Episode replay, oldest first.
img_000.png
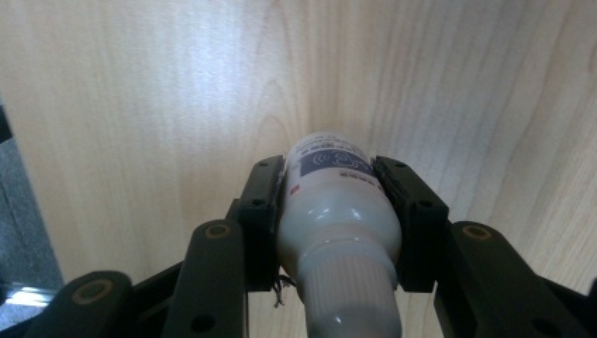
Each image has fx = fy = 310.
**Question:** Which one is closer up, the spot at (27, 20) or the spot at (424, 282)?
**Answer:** I'd say the spot at (424, 282).

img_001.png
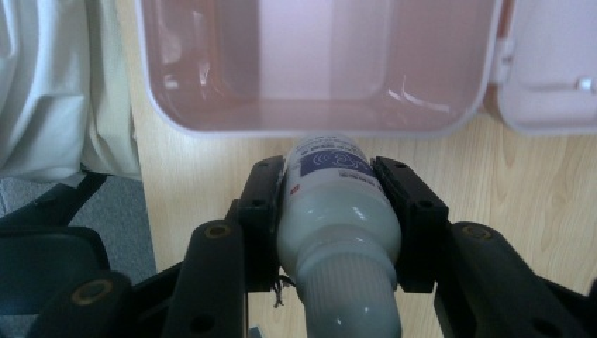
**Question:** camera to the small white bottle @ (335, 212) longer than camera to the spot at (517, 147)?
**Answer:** No.

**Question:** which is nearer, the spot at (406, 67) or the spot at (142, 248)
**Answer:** The spot at (406, 67) sits closer.

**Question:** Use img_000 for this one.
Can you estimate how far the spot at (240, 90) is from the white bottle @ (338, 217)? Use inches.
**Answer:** Somewhere around 3.3 inches.

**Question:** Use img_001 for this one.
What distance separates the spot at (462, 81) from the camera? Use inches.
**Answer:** It's 10.2 inches away.

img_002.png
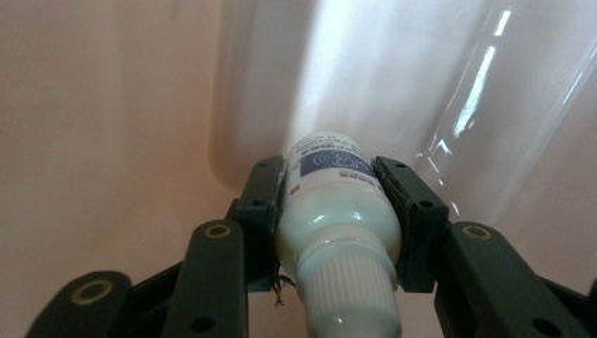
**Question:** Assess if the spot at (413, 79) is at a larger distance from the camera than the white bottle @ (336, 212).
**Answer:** Yes.

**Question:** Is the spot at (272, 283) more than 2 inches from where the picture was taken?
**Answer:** Yes.

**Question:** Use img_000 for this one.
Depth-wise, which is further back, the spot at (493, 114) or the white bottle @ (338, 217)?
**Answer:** The spot at (493, 114) is the farther one.

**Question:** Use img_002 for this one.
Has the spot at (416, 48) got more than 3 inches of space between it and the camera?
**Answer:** Yes.

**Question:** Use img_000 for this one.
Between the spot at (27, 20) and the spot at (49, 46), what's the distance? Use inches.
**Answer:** I'd say 0.4 inches.

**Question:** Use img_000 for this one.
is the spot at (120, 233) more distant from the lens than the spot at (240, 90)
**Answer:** Yes.

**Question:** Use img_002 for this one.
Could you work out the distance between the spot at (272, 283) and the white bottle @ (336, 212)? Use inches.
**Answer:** Just about 1.1 inches.

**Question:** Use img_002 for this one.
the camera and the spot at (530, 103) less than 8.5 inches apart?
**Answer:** Yes.

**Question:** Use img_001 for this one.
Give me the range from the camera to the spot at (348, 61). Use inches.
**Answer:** The spot at (348, 61) sits about 10.0 inches away.

